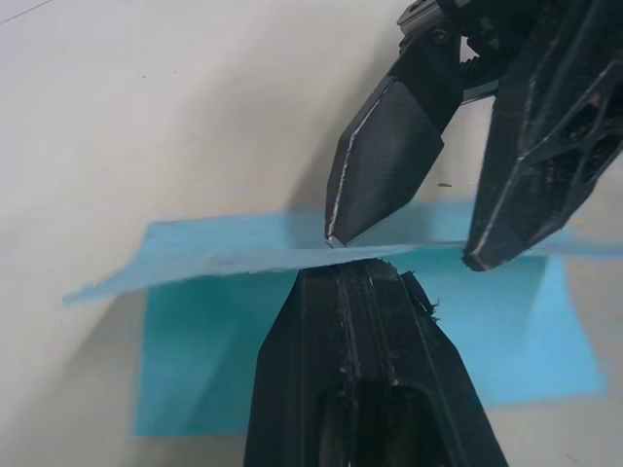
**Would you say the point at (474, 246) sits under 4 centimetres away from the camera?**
no

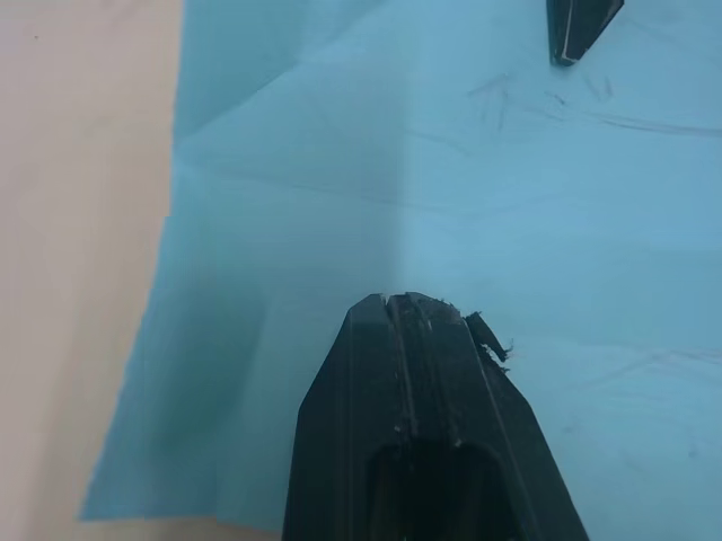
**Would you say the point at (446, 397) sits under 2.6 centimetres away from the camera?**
no

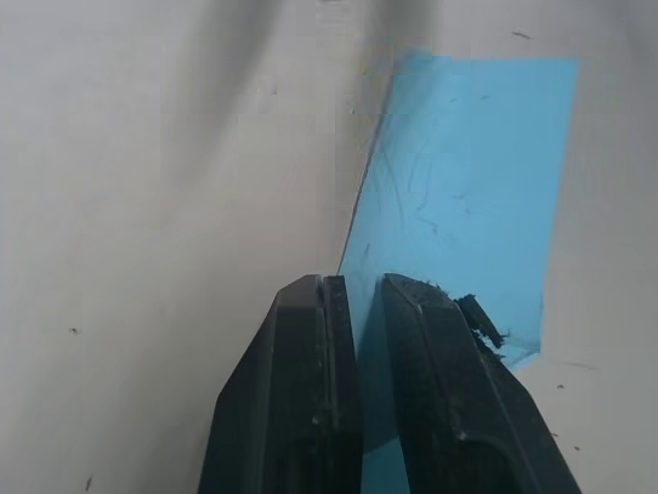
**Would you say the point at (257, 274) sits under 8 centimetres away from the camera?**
no

